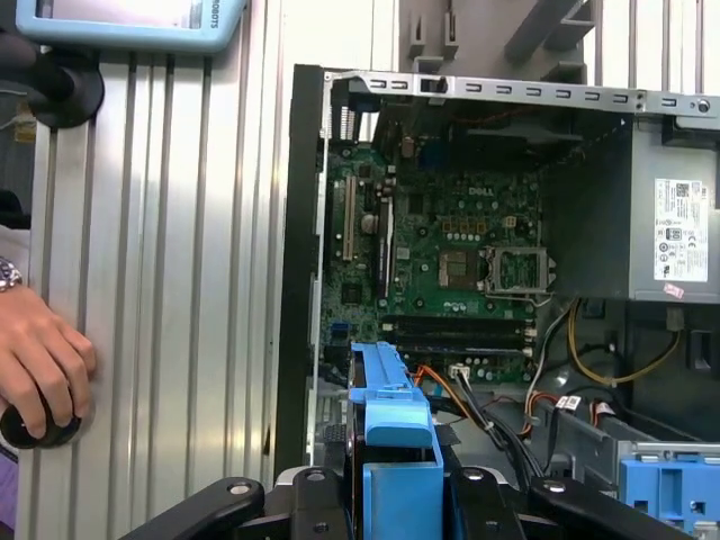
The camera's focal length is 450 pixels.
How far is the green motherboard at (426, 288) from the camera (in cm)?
47.1
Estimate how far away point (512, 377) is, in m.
0.471
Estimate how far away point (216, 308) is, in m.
0.477
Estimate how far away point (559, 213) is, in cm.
44.7
